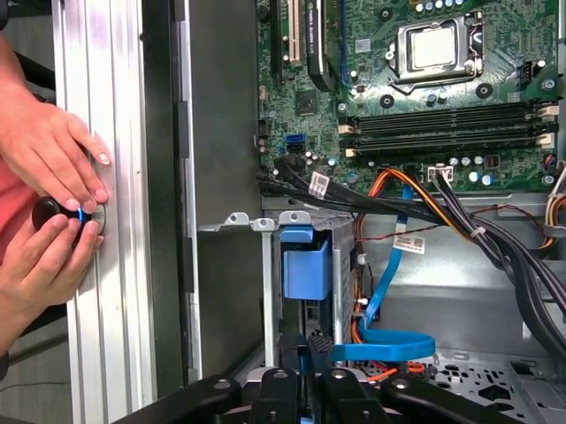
Between the spot at (502, 132) and the spot at (132, 378), the nearer to the camera turns out to be the spot at (502, 132).
Between the spot at (309, 250) and the spot at (21, 317), the object deeper in the scene is the spot at (21, 317).
Of the spot at (309, 118) and the spot at (393, 175), the one nearer the lens is the spot at (393, 175).
The estimated depth of the spot at (341, 20) from the camera is 30.5 cm.
The straight-line distance between the spot at (341, 20) and the spot at (393, 175) is 14.7 cm.
